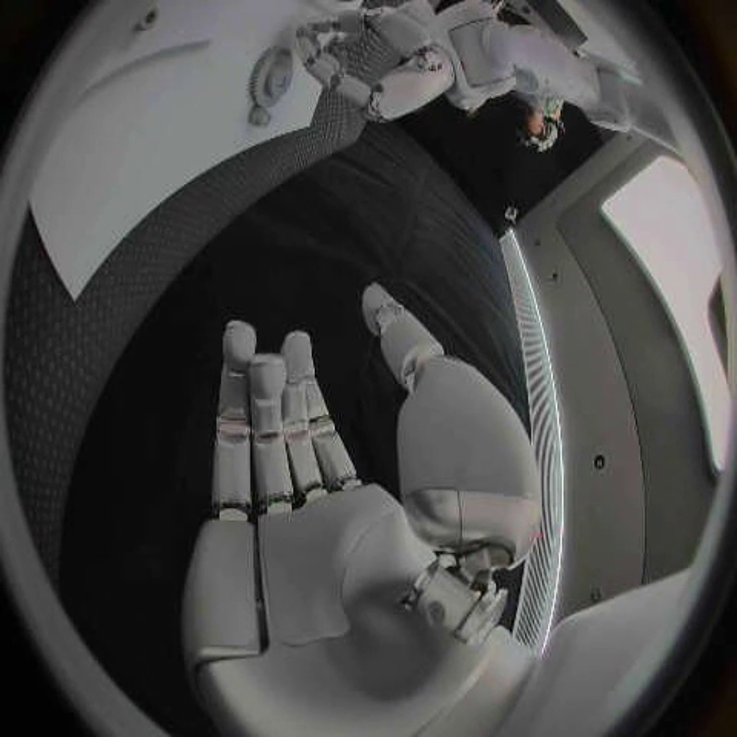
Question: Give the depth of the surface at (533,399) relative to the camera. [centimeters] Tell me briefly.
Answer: The camera is separated from the surface at (533,399) by 149 cm.

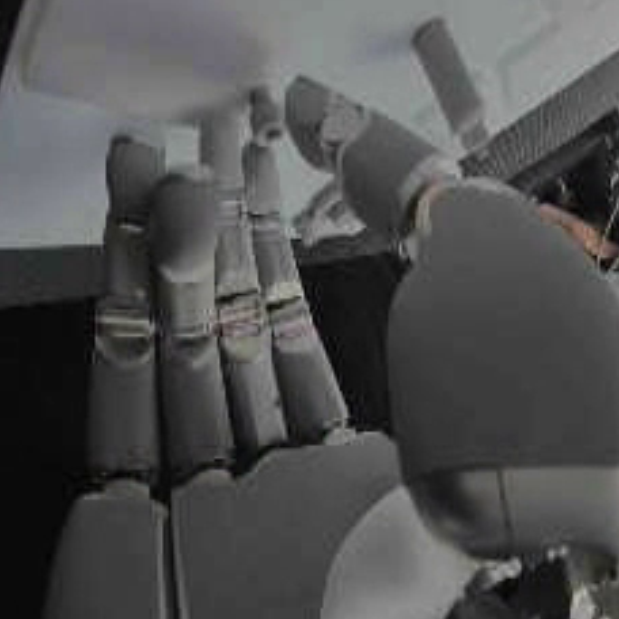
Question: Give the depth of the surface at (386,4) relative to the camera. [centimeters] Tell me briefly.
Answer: The camera is separated from the surface at (386,4) by 11 cm.

